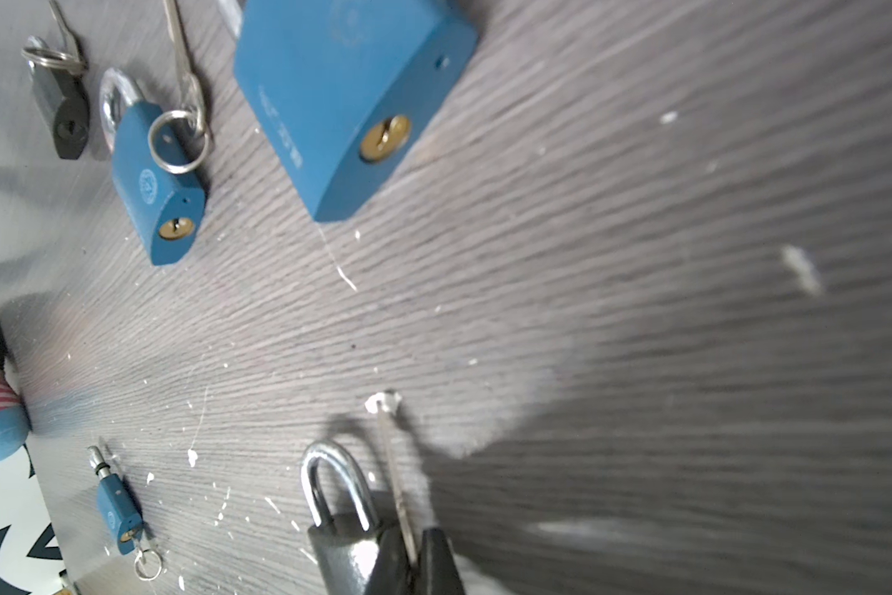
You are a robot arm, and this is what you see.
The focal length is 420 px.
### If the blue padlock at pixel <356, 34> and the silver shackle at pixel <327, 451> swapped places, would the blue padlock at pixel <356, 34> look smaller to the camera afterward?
yes

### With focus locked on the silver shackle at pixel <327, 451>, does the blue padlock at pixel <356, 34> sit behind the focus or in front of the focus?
in front of the focus

